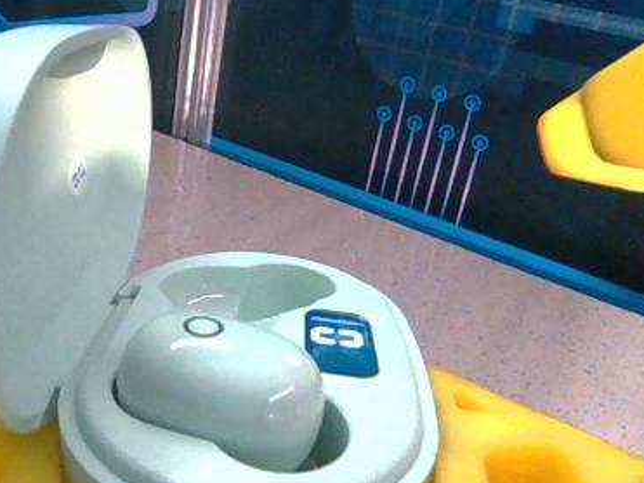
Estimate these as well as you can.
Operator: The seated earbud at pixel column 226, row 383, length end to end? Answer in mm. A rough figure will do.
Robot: 20 millimeters.
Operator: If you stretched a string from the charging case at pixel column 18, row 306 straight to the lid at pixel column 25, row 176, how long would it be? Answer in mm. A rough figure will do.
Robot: 14 millimeters.
